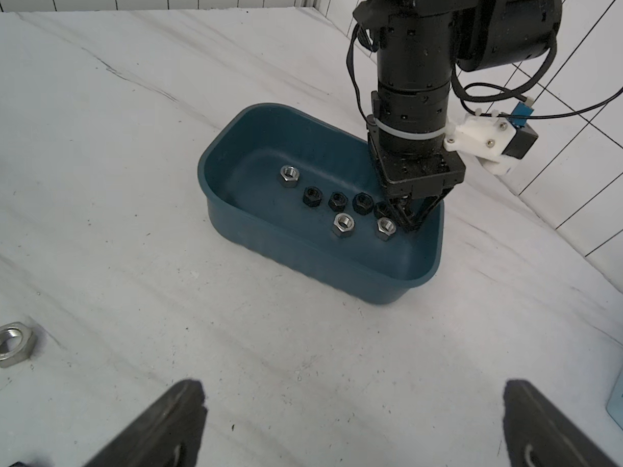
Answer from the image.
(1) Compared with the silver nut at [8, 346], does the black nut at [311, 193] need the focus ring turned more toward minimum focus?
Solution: no
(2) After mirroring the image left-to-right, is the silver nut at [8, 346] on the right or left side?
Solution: right
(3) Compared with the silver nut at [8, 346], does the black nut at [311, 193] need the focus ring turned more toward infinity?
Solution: yes
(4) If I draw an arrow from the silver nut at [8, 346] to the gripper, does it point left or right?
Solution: right
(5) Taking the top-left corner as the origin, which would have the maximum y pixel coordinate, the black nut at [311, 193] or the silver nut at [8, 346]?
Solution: the silver nut
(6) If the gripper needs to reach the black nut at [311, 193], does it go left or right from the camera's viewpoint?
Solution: left
